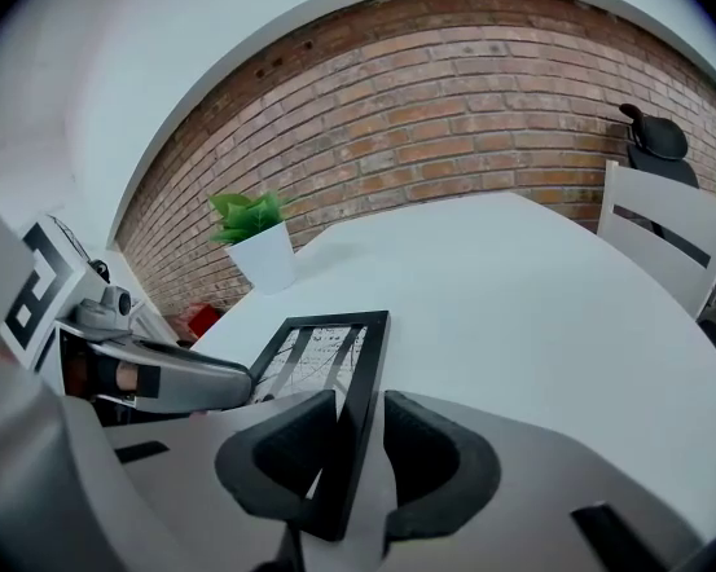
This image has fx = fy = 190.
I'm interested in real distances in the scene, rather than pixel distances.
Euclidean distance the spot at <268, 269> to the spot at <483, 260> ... 296 mm.
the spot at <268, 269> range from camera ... 290 mm.
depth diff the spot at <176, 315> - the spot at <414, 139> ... 1031 mm.
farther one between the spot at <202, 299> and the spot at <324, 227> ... The spot at <202, 299>.
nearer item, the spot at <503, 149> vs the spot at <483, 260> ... The spot at <483, 260>.
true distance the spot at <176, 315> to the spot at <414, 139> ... 2355 mm.
